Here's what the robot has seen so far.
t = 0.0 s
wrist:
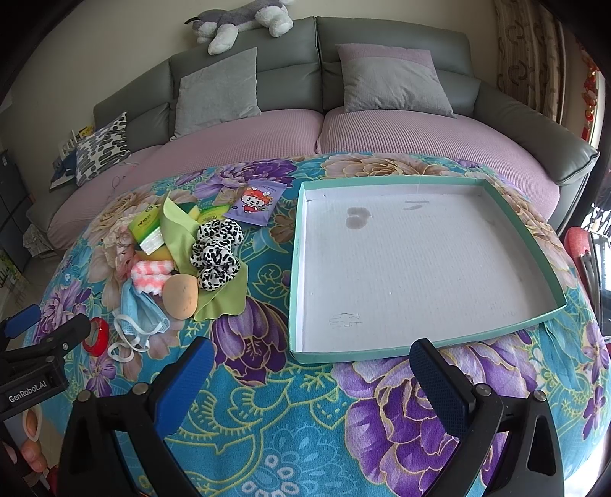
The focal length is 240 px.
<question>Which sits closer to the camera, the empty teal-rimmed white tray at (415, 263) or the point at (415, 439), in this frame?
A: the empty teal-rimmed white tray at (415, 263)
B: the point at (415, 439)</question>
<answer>B</answer>
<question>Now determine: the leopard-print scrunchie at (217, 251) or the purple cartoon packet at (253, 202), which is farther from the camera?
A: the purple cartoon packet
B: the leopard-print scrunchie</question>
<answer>A</answer>
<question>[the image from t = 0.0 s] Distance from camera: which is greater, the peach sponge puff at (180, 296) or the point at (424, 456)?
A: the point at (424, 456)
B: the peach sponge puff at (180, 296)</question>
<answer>B</answer>
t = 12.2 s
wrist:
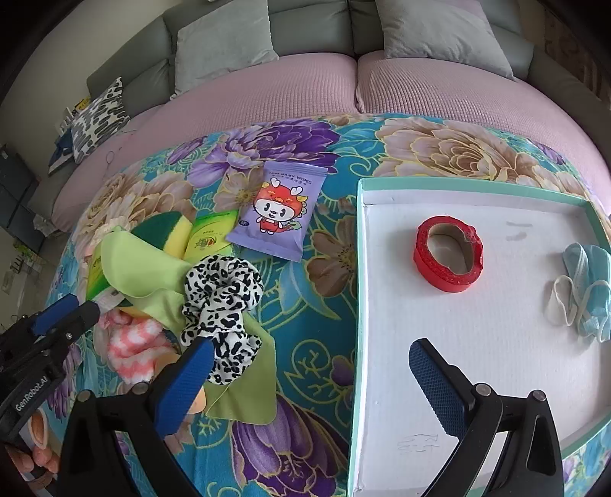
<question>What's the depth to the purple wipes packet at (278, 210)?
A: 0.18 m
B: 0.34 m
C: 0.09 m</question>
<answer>A</answer>
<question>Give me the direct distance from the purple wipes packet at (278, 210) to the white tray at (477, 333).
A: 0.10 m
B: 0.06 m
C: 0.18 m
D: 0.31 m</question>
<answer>C</answer>
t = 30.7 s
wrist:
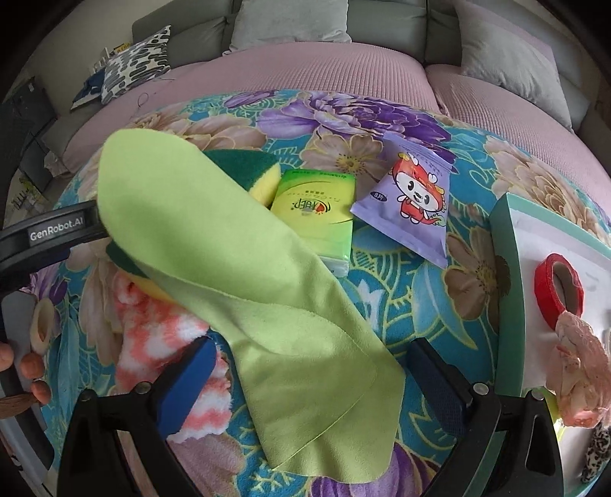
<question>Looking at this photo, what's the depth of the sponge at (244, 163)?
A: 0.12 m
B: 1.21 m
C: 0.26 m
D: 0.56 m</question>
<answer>A</answer>
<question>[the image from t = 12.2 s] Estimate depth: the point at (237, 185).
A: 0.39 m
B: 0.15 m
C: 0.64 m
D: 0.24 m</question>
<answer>D</answer>
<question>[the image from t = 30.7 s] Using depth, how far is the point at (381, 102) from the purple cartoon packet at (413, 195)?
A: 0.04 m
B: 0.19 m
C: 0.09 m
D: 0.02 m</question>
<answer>B</answer>
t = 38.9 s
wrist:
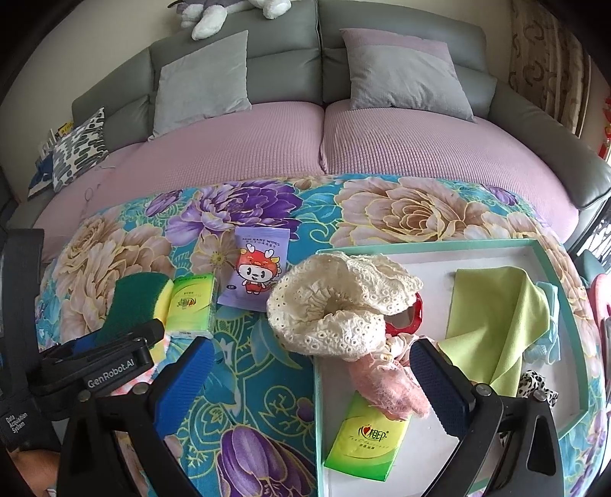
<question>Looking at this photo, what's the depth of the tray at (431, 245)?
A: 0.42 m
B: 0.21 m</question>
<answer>B</answer>
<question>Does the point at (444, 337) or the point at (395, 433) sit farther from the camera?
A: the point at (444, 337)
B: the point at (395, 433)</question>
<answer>A</answer>
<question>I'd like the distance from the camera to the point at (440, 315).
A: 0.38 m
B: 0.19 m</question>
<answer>B</answer>
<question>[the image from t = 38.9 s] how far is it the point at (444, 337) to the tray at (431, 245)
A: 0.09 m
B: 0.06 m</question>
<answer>A</answer>
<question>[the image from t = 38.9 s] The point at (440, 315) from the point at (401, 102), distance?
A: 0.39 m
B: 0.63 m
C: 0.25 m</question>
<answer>B</answer>
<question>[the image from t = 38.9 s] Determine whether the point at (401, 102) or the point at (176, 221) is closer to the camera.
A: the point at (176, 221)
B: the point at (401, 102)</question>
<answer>A</answer>
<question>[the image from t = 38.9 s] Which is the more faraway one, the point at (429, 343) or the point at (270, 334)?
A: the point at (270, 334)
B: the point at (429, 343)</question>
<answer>A</answer>
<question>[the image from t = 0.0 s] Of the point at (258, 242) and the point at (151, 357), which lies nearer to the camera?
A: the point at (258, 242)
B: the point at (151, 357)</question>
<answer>B</answer>
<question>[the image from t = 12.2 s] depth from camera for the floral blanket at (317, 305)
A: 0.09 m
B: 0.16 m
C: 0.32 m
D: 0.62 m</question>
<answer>B</answer>
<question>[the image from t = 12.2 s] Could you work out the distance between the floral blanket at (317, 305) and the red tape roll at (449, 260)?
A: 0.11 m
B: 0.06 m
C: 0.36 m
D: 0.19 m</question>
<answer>A</answer>
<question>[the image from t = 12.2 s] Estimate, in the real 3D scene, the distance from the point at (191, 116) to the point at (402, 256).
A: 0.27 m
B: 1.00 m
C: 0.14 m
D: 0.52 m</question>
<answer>D</answer>
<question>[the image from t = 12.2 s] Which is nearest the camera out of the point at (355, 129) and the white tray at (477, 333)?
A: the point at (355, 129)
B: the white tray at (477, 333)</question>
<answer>B</answer>
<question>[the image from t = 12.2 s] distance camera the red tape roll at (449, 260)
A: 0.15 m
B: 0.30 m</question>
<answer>A</answer>
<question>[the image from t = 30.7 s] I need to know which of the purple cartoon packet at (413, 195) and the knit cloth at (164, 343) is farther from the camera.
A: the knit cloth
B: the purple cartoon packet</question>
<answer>B</answer>
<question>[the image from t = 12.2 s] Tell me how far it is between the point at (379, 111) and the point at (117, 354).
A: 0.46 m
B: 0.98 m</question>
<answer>A</answer>
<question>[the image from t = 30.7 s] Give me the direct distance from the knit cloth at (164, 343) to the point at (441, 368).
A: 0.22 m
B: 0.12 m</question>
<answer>B</answer>
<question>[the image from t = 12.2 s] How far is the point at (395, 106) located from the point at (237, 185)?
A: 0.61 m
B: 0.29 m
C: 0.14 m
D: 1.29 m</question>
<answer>B</answer>
